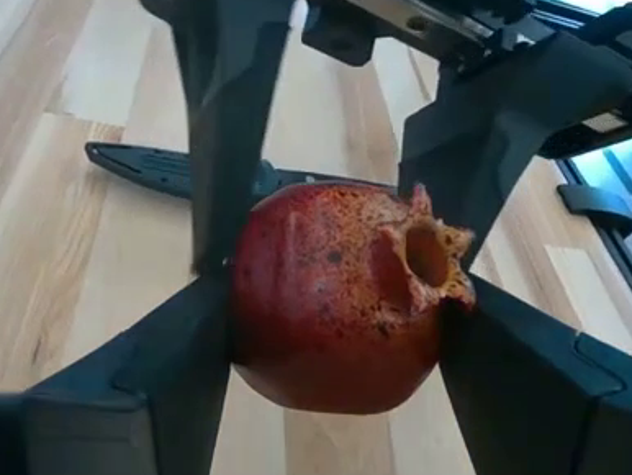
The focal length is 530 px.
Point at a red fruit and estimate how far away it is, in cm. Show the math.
Location: (347, 272)
Endpoints: (233, 296), (472, 301)
Apparent span = √((472 − 233)² + (301 − 296)²) = 239 px
Real span ≈ 4.0 cm
Distance from the camera = focal length × real span ÷ apparent span = 530 × 4.0 ÷ 239 = 8.9 cm
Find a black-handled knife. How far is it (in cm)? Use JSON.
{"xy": [154, 167], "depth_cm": 26.7}
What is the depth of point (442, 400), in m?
0.237
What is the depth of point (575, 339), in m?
0.073
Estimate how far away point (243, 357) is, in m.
0.093
